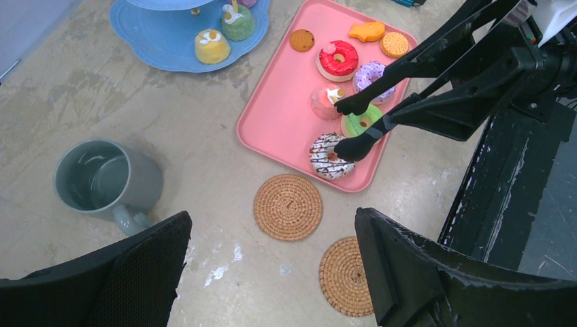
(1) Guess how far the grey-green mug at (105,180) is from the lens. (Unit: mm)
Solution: 411 millimeters
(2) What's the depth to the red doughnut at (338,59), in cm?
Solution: 47.3 centimeters
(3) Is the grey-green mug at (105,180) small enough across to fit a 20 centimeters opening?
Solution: Yes
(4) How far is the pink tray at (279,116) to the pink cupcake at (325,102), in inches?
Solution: 3.0 inches
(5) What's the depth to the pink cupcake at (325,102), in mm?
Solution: 445 millimeters
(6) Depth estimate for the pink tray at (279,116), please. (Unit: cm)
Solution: 46.4 centimeters
